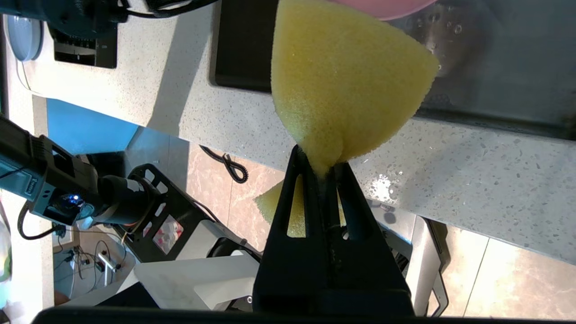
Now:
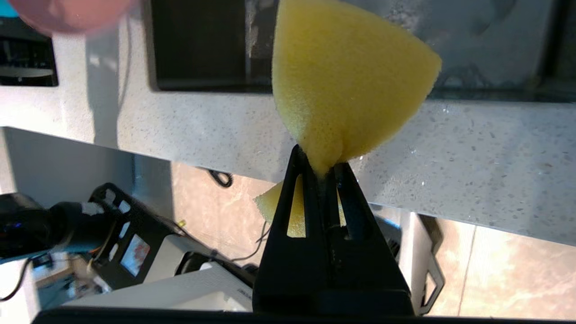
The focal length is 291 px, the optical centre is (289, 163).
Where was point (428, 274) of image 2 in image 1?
[432, 292]
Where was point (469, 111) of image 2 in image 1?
[518, 142]
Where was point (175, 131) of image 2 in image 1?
[228, 124]
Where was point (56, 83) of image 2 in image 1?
[114, 66]
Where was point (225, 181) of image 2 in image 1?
[240, 176]
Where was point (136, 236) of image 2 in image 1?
[170, 216]
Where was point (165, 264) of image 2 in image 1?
[198, 246]
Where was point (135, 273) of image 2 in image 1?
[166, 251]
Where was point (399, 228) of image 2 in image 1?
[410, 244]
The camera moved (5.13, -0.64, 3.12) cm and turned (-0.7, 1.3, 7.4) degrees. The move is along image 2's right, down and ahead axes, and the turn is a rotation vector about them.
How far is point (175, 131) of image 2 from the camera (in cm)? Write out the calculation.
Same point in image 1: (228, 124)
Lens distortion: small
With the camera's turn undone = (228, 124) rotated by (0.7, -1.3, -7.4) degrees = (216, 129)
Disparity in x = 216 − 175 = 41 px
Pixels from centre = 216 − 289 = -73 px
Depth = (focal length × move right − pixels from centre × move ahead) / disparity = (291 × 5.13 − (-73) × 3.12) / 41 = (1492.83 − (-227.76)) / 41 = 1720.59 / 41 = 42.0 cm
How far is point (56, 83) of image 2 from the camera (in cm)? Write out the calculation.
Same point in image 1: (114, 66)
Lens distortion: small
With the camera's turn undone = (114, 66) rotated by (0.7, -1.3, -7.4) degrees = (93, 85)
Disparity in x = 93 − 56 = 37 px
Pixels from centre = 93 − 289 = -196 px
Depth = (focal length × move right − pixels from centre × move ahead) / disparity = (291 × 5.13 − (-196) × 3.12) / 37 = (1492.83 − (-611.52)) / 37 = 2104.35 / 37 = 56.9 cm
